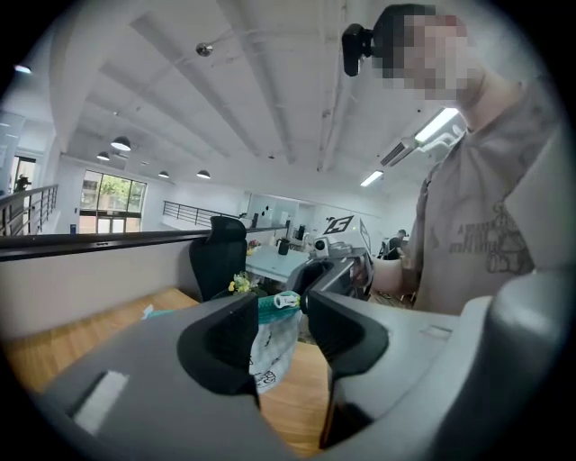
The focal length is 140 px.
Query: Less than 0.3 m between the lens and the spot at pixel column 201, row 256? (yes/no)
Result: No
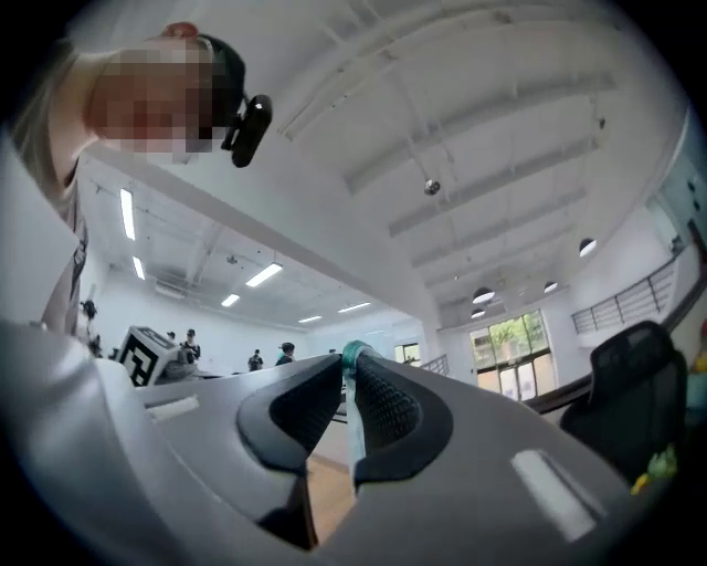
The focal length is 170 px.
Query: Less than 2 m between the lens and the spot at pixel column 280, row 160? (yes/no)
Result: Yes
